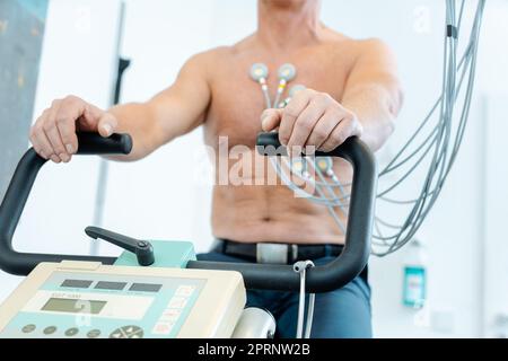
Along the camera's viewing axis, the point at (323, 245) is 1.4 metres out.
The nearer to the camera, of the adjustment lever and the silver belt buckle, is the adjustment lever.
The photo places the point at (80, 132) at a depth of 1.0 metres.
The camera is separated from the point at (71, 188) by 1.9 metres.
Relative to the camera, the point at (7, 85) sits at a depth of 1.6 metres.
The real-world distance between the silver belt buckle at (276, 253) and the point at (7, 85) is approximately 0.7 metres.
